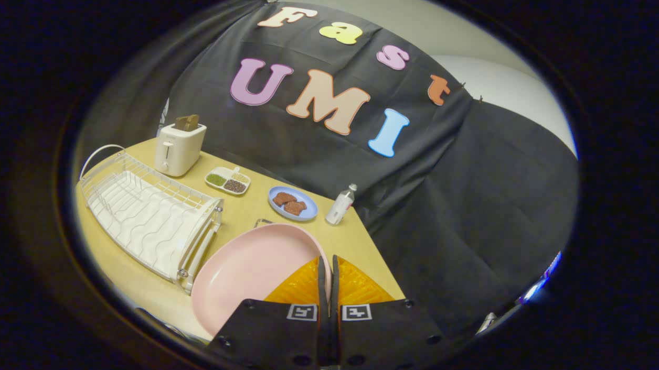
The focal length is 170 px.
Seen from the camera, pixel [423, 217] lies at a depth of 93 cm.
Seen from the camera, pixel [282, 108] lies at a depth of 75 cm.
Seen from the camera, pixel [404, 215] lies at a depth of 105 cm.
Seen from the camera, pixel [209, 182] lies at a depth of 50 cm.
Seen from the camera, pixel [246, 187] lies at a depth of 60 cm.
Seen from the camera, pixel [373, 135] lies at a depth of 88 cm.
